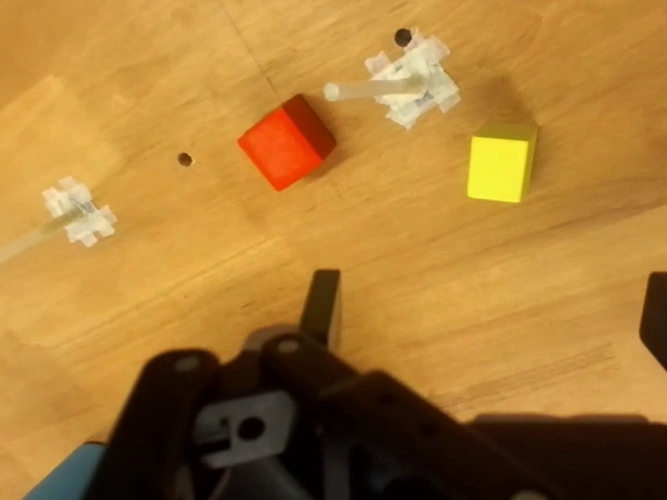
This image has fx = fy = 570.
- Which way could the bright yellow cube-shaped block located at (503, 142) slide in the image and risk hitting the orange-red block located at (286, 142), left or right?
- Left.
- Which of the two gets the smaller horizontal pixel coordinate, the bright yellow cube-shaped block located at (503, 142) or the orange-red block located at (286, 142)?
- The orange-red block.
